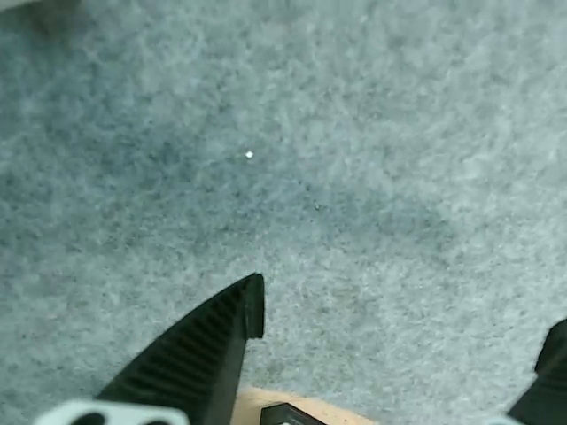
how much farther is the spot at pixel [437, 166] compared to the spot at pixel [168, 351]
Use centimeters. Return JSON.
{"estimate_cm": 3.0}
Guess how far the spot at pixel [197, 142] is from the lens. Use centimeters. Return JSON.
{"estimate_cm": 12.0}
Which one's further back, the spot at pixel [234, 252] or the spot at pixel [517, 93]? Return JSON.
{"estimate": "spot at pixel [234, 252]"}
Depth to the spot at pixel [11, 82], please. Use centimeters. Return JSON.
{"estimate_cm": 11.3}
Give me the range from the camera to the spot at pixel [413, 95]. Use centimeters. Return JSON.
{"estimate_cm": 11.2}
